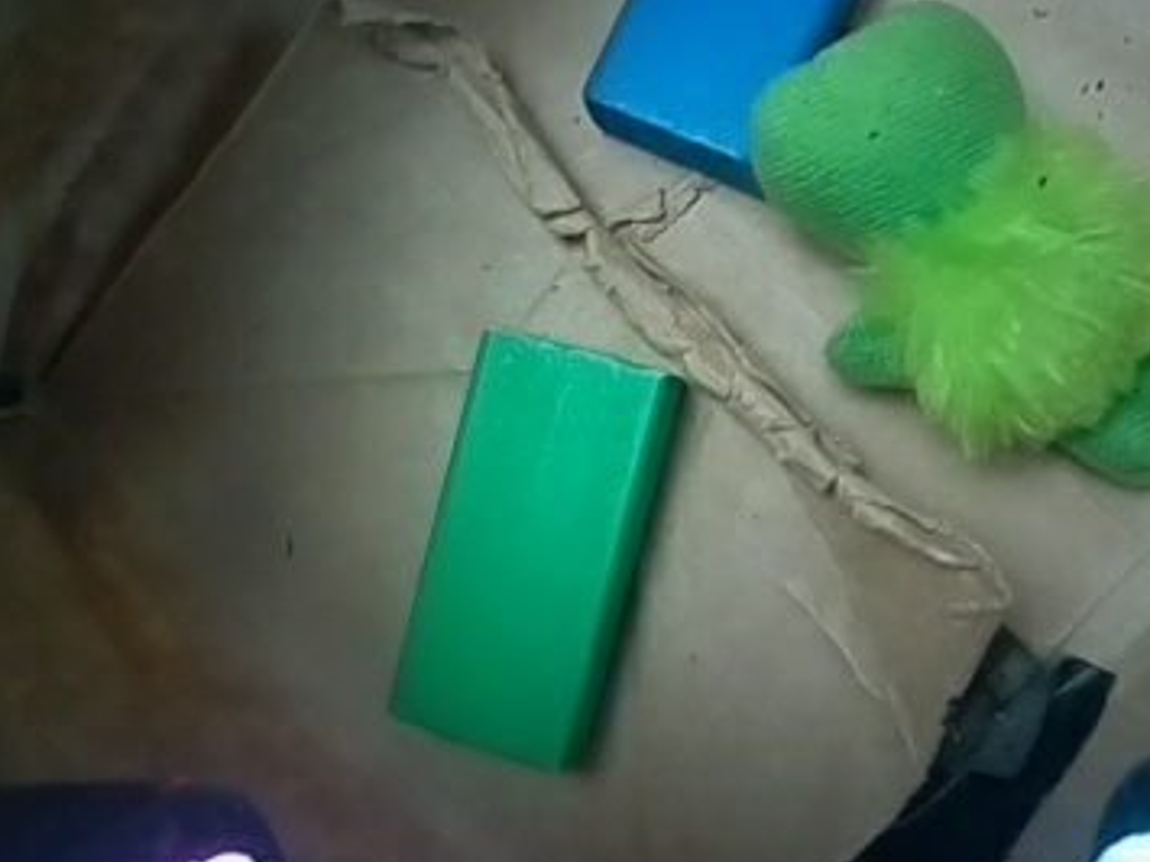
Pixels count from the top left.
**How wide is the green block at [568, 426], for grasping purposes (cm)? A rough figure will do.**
3 cm

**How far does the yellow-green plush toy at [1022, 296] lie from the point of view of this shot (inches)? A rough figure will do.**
6 in

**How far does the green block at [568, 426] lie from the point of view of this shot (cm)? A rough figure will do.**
17 cm

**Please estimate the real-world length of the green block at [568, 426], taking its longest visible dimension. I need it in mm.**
66 mm

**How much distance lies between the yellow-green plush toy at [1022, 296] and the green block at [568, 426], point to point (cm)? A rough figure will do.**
7 cm

